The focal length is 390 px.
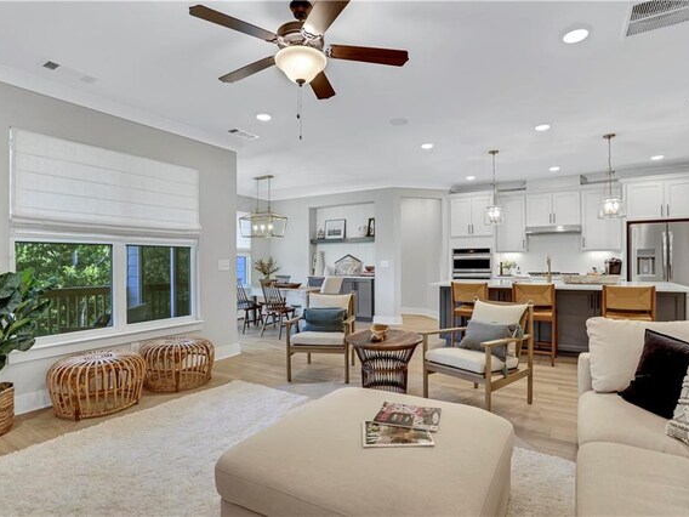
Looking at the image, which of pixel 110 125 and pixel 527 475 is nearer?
pixel 527 475

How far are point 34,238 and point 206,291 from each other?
1.81m

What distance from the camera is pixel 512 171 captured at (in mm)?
6816

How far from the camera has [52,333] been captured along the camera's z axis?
3555 millimetres

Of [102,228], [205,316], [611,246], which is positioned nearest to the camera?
[102,228]

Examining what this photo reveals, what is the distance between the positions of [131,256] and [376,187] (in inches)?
194

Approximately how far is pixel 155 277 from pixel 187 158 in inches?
56.4

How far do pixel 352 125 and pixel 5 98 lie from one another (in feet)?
10.4

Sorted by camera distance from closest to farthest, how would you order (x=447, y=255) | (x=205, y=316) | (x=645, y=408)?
(x=645, y=408) → (x=205, y=316) → (x=447, y=255)

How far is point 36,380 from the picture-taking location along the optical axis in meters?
3.34

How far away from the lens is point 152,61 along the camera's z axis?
308cm

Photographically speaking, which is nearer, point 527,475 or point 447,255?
point 527,475

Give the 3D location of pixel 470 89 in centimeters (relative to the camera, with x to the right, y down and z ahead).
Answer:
(114, -153, 355)

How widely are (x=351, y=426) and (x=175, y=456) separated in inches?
52.5

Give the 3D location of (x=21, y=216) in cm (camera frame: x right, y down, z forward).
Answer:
(-269, -35, 327)

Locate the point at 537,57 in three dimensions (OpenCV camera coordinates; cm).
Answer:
(147, -153, 299)

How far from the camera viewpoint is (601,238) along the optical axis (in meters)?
6.81

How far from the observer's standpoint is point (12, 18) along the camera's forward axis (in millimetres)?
2551

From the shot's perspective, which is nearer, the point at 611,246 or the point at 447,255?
the point at 611,246

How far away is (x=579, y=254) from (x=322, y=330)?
18.3 ft

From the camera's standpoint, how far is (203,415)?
3118mm

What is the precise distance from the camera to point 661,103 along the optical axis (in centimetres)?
391

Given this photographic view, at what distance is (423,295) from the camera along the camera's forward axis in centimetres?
851
